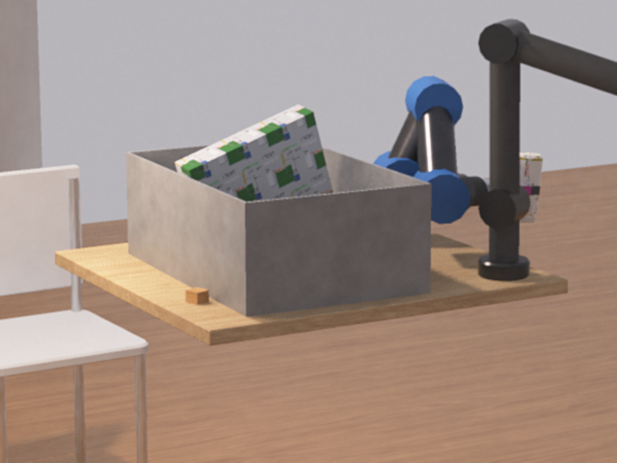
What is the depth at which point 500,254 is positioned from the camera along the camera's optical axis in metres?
4.268

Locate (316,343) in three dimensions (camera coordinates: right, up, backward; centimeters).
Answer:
(2.7, -37.3, -701.2)

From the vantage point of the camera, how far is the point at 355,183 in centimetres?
439.3

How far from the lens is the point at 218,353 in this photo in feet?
22.643

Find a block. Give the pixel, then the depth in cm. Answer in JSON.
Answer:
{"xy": [197, 295], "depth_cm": 407.8}

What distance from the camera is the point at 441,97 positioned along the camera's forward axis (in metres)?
4.533

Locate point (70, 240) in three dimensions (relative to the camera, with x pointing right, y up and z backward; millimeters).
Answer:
(-626, -24, -5567)

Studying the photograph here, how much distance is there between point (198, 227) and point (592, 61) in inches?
32.83

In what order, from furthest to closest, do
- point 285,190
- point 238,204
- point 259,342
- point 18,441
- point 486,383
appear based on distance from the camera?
1. point 259,342
2. point 486,383
3. point 18,441
4. point 285,190
5. point 238,204

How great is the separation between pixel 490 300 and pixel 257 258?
20.09 inches

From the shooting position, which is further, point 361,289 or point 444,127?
point 444,127

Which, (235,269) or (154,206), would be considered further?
(154,206)

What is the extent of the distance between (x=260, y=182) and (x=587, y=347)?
287.9 cm

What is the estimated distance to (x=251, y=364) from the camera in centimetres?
677.7

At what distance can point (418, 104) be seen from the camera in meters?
4.530

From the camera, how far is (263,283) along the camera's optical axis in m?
3.992

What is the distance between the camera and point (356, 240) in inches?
160.04

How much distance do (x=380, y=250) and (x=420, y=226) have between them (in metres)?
0.098
